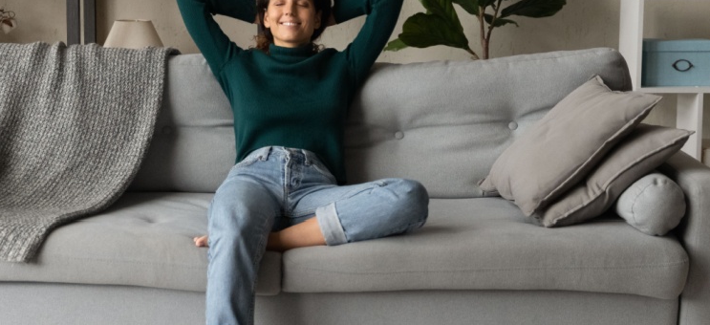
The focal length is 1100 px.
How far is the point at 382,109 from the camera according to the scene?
2.80m

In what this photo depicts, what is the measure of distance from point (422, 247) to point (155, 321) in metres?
0.58

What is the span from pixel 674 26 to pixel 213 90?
74.2 inches

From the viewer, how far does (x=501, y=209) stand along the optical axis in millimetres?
2587

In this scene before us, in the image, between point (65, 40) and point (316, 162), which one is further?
point (65, 40)

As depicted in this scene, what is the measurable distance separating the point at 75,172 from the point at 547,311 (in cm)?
114

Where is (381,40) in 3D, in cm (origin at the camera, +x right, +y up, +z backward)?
(7, 31, -281)

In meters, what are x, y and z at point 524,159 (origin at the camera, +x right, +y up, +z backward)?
(0.38, 0.01, -2.50)

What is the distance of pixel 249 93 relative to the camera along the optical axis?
8.68 ft

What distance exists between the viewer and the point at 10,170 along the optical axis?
2.58 m

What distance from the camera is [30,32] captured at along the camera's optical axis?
392 cm

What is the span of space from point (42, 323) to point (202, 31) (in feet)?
2.91

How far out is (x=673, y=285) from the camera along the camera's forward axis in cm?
226

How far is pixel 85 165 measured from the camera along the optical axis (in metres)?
2.62

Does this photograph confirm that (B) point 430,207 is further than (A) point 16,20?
No

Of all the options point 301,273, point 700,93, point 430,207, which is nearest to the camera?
point 301,273

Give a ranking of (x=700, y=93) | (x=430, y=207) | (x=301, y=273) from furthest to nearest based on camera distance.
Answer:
1. (x=700, y=93)
2. (x=430, y=207)
3. (x=301, y=273)

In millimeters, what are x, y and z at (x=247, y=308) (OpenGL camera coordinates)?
(-207, -282, -2109)

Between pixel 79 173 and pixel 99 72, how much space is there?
31cm

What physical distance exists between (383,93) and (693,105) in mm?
1287

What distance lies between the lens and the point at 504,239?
7.38 feet

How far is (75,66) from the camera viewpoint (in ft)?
9.09

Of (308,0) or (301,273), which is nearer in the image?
(301,273)
